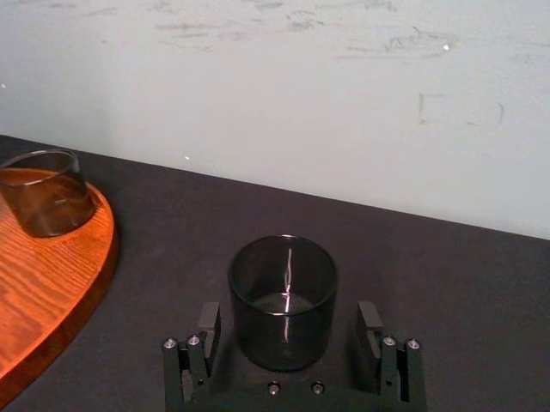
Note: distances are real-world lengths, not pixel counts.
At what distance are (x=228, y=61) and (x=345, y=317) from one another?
0.270 metres

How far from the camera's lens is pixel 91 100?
0.439 metres

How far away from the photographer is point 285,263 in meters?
0.242

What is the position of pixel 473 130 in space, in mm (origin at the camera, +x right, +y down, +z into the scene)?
(176, -72, 300)

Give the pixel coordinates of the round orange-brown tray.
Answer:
(51, 275)

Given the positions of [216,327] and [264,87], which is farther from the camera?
[264,87]

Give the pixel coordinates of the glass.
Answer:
(284,296)

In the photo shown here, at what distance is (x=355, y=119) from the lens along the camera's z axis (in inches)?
13.07

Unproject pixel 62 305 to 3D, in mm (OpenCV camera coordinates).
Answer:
(-161, 71, 252)

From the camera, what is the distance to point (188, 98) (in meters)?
0.385

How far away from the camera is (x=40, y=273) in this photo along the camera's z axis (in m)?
0.280

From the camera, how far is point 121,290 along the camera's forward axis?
269mm

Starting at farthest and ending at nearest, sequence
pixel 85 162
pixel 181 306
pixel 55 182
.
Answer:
pixel 85 162 → pixel 55 182 → pixel 181 306

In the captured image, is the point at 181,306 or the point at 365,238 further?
the point at 365,238

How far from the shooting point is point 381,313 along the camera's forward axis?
0.249 meters

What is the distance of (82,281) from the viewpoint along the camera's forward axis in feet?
0.888

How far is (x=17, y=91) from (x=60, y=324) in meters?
0.424

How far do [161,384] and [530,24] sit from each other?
1.175 feet

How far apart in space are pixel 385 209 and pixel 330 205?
58 millimetres
